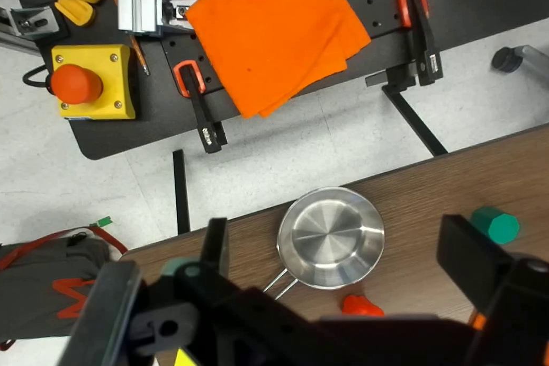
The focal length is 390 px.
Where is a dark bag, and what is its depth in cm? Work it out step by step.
Position in the image: (28, 284)
Edge pixels: (38, 238), (61, 336)
Span in pixels = sqrt((61 - 38)^2 + (336 - 238)^2) = 101 px
Actual span: about 28.2 cm
Depth = focal length * actual span / span in pixels = 390 * 28.2 / 101 = 108.9 cm
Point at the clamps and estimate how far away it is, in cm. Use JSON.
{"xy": [198, 106], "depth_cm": 46.8}
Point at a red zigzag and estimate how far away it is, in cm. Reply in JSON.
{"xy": [69, 286], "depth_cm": 106.9}
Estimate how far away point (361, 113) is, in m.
1.158
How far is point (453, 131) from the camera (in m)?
1.178
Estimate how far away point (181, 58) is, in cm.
47.2
